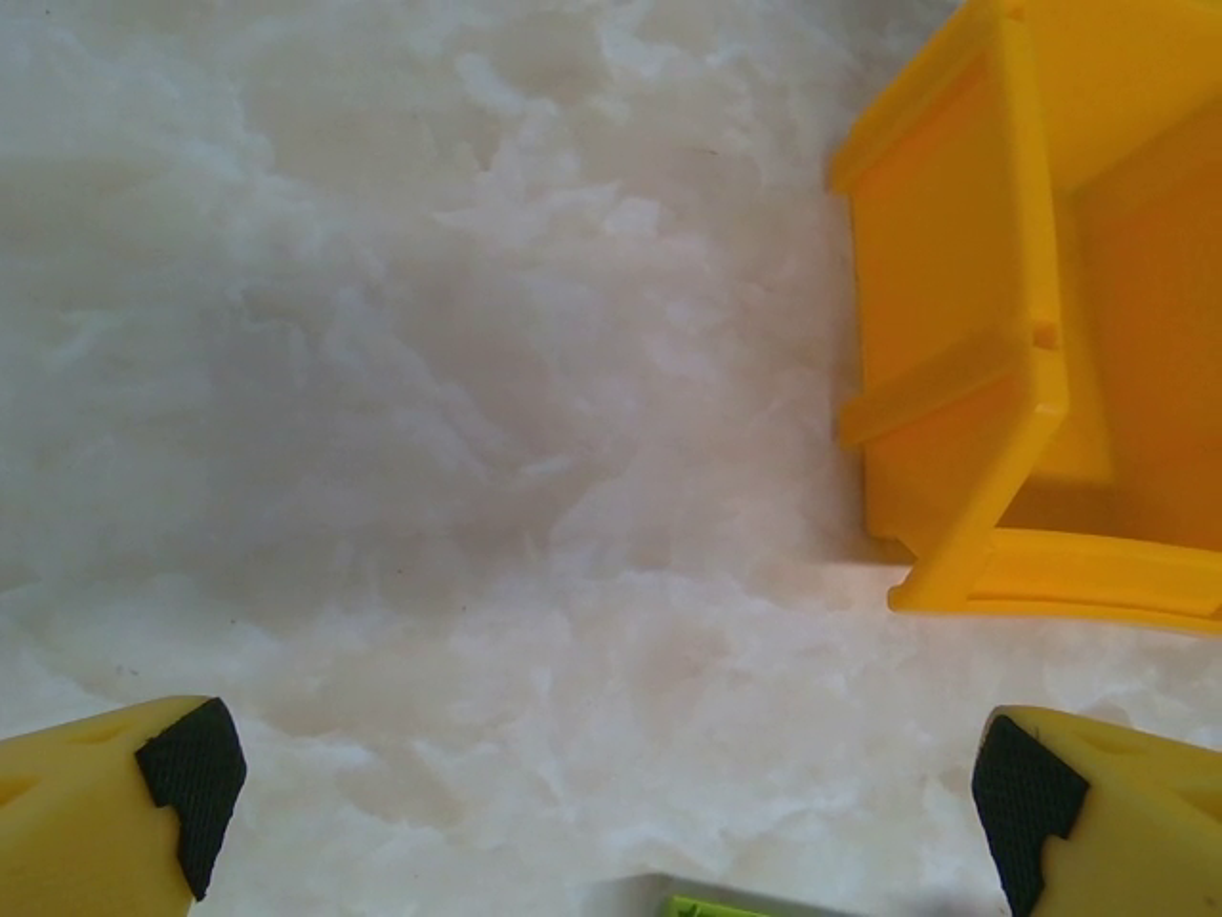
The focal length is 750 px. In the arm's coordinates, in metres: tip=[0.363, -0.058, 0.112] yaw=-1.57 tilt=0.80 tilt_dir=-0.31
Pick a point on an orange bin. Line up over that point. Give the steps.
Orange bin: pixel (1028, 180)
Spot straight below the gripper: (480, 717)
Gap right in the picture ≈ 0.108 m
Gap up in the picture ≈ 0.122 m
Picture right, in the arm's axes = (cos(yaw), sin(yaw)) = (cos(-1.57), sin(-1.57)) = (0.001, -1.000)
Picture up, in the arm's axes = (-sin(yaw), cos(yaw)) = (1.000, 0.001)
Move = gap right × picture right + gap up × picture up = 0.108 × (0.001, -1.000) + 0.122 × (1.000, 0.001) = (0.122, -0.108) m
Target = tip + move = (0.363, -0.058) + (0.122, -0.108) = (0.485, -0.166) m
Distance to move = √(0.122² + (-0.108)²) = 0.163 m
Lined up to begin with (within 0.02 m)? 0.163 ≥ 0.02, so no
